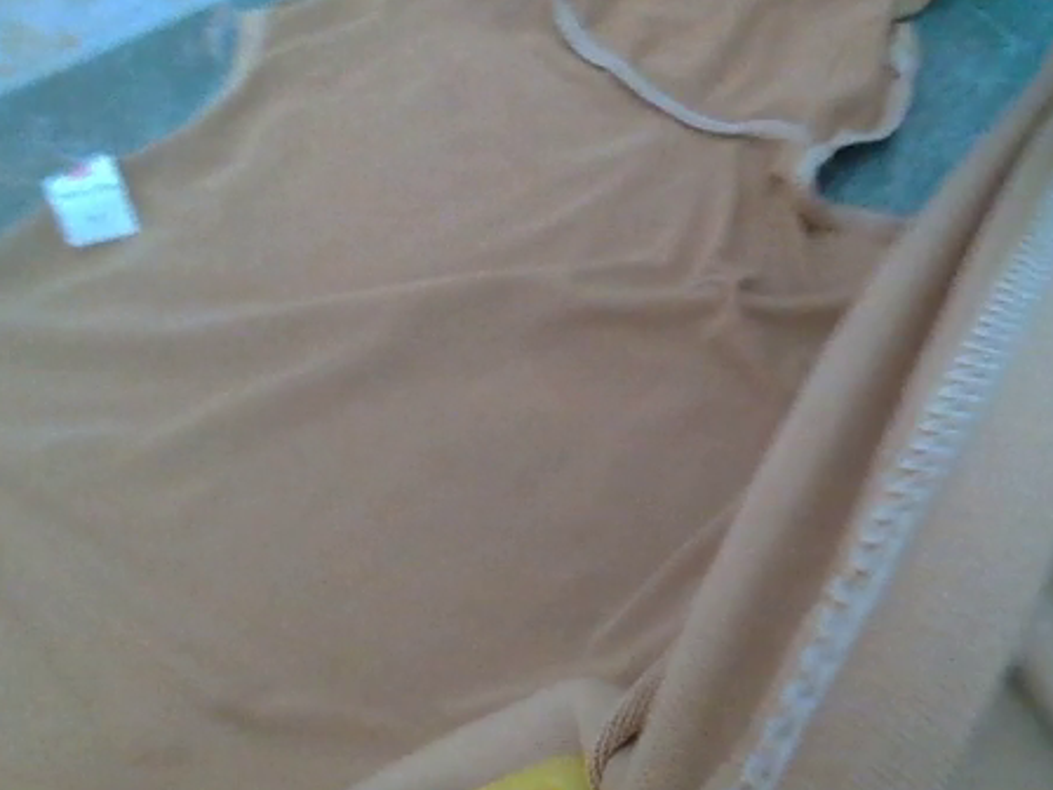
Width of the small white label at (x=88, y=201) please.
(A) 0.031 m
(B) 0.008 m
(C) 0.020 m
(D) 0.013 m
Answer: A
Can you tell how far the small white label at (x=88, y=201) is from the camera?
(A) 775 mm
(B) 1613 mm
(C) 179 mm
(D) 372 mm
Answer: D
